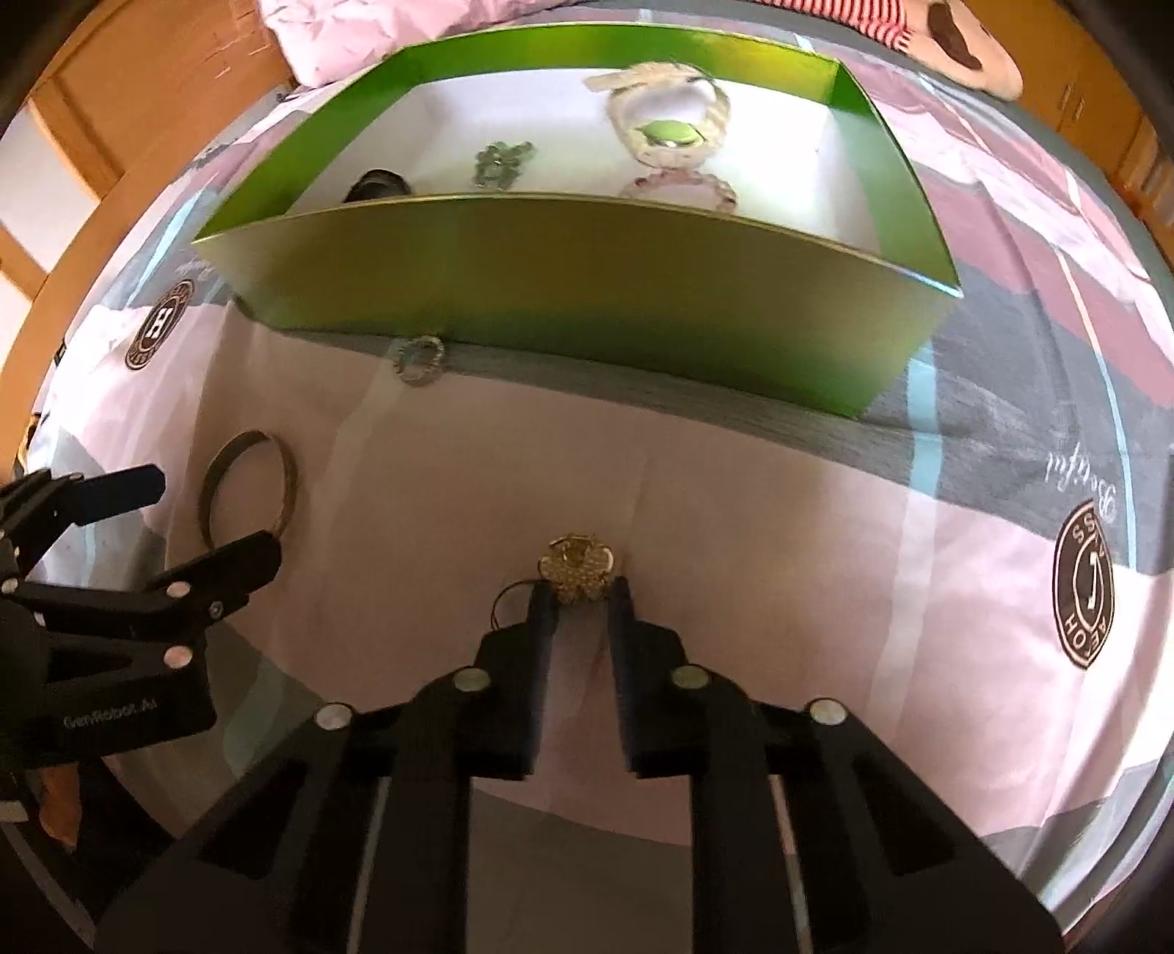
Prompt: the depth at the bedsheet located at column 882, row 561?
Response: The bedsheet located at column 882, row 561 has a depth from the camera of 4.9 in.

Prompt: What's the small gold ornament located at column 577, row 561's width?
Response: The physical width of the small gold ornament located at column 577, row 561 comes out to 0.8 in.

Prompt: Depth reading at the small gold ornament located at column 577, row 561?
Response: In this image, the depth of the small gold ornament located at column 577, row 561 is roughly 5.2 in.

